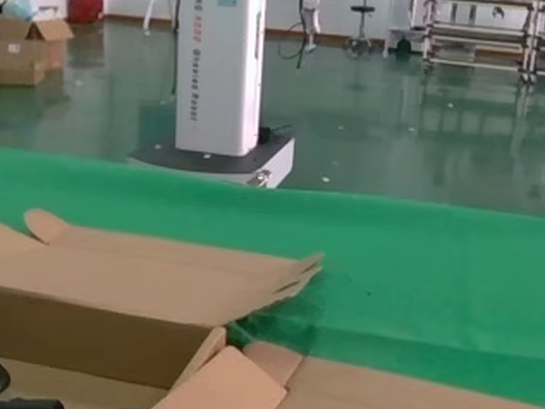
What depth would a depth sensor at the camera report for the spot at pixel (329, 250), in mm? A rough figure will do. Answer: 688 mm
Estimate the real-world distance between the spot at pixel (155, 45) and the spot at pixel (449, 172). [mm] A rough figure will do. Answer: 3872 mm
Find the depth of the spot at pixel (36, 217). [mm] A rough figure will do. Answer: 721 mm
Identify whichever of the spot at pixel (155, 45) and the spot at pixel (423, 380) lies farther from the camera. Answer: the spot at pixel (155, 45)
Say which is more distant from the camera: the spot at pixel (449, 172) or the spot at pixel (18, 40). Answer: the spot at pixel (18, 40)
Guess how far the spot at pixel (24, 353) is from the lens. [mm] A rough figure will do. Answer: 496 mm
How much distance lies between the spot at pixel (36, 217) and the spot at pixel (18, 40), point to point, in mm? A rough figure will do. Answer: 4807 mm
